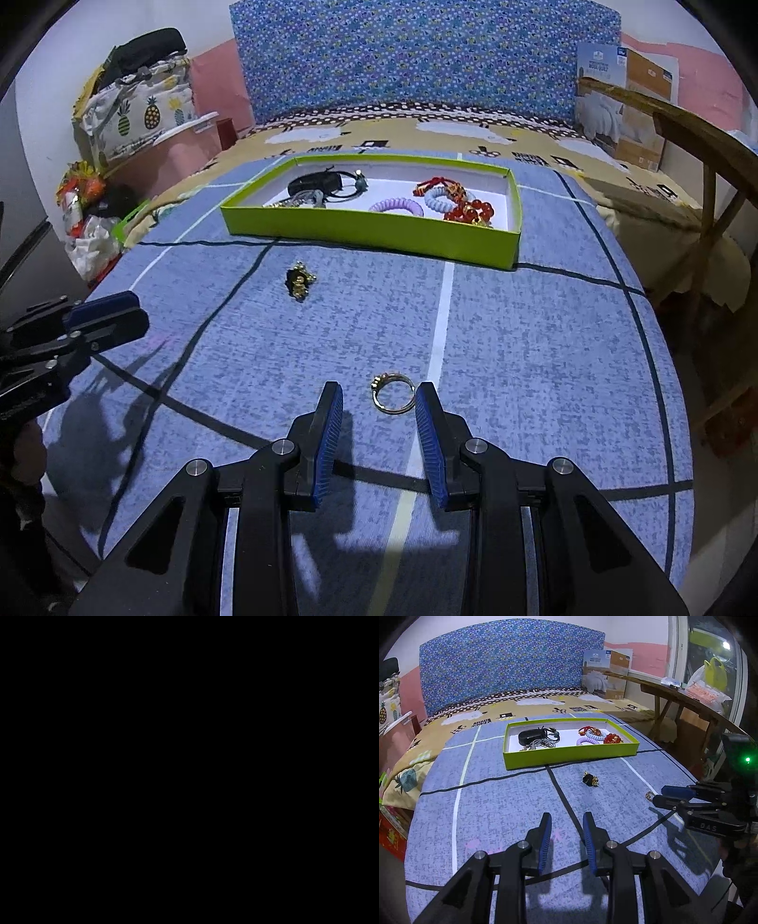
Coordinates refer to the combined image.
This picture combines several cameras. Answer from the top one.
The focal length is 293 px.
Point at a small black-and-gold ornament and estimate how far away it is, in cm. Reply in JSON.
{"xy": [300, 281], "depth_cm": 19.7}
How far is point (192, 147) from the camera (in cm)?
83.1
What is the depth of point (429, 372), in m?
0.151
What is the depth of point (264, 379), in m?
0.154
